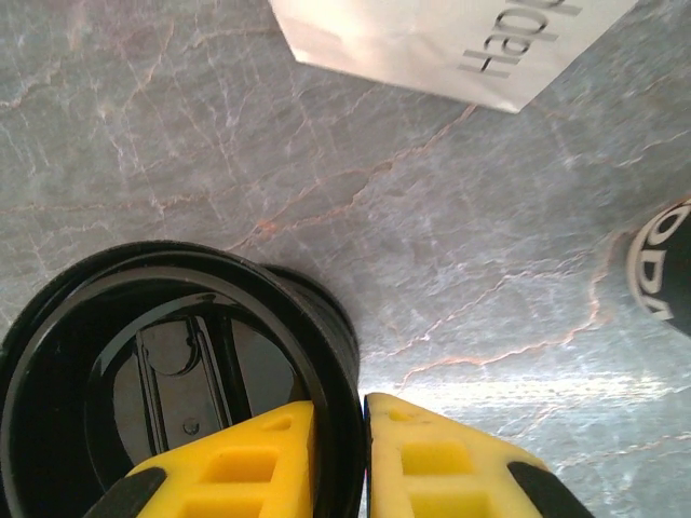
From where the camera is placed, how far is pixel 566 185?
0.200 metres

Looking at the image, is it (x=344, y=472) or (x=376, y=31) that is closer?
(x=344, y=472)

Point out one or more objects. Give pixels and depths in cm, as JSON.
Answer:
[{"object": "round black plastic lid", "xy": [162, 357], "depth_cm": 10.8}]

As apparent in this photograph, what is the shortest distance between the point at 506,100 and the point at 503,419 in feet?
0.499

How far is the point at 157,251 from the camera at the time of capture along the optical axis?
0.301 feet

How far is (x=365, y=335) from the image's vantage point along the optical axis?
0.706 ft

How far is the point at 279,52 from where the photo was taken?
21.0 centimetres

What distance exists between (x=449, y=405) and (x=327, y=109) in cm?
15.9

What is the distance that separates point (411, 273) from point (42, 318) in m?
0.154

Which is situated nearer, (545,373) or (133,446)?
(133,446)

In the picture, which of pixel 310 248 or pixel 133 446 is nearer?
pixel 133 446

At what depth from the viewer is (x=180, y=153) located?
21.8 cm

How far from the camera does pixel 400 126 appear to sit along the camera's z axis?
0.206 metres

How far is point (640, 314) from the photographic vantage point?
0.200 m

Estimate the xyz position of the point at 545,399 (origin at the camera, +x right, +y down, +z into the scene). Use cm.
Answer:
(10.1, 6.9, 20.7)

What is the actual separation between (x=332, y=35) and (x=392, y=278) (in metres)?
0.112

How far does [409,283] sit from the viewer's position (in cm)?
21.0

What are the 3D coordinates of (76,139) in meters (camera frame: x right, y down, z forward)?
(-0.140, -0.064, 0.223)
